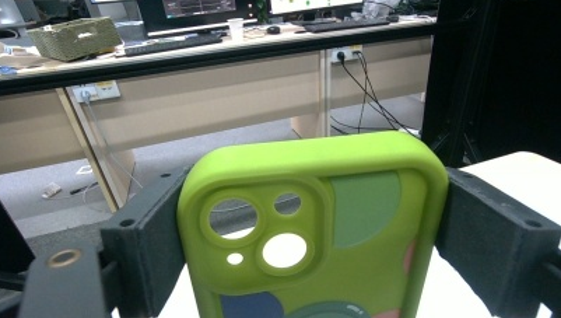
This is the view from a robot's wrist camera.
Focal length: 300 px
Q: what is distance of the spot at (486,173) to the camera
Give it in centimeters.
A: 54.0cm.
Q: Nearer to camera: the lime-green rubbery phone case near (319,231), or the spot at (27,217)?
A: The lime-green rubbery phone case near (319,231).
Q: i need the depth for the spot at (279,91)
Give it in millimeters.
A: 1595mm.
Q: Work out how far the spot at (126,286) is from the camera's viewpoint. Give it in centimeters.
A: 7.0cm.
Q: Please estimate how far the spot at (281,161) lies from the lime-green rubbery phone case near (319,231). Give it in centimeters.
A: 2.3cm.
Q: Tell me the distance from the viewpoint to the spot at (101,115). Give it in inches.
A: 54.6in.
